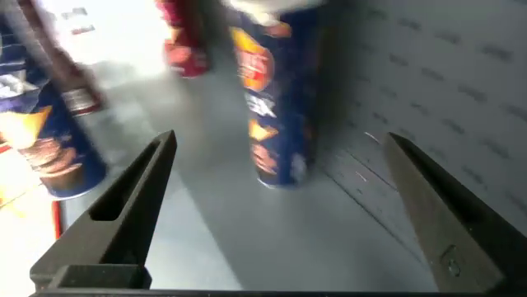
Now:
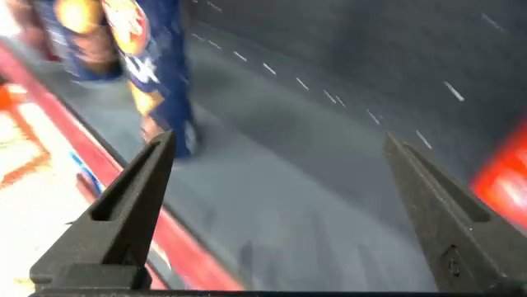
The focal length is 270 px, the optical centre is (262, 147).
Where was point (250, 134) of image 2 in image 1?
[240, 264]
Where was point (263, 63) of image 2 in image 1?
hidden
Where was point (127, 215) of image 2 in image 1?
on the gripper
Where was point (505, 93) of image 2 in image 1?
out of view
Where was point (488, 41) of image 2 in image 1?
out of view
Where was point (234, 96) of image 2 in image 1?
[243, 180]
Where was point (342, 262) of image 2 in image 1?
out of view
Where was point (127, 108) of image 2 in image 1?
hidden
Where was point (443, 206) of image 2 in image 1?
on the gripper
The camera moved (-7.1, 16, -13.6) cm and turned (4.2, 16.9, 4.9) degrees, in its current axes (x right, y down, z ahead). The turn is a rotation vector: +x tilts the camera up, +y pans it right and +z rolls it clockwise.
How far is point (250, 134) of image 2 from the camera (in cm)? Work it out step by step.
In image 1: (240, 264)
Lens distortion: small
Without the rotation = (240, 264) rotated by (-4.2, -16.9, -4.9) degrees = (165, 303)
Shift in y = 303 - 134 = 169 px
Pixels from centre = 303 - 147 = 156 px
Depth = (focal length · move down - pixels from centre · move ahead) / shift = (270 · 16 - 156 · (-13.6)) / 169 = (4320 - (-2121.6)) / 169 = 6441.6 / 169 = 38.1 cm
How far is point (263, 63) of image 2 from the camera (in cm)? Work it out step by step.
In image 1: hidden, so can't triangulate
Estimated depth ≈ 50.5 cm
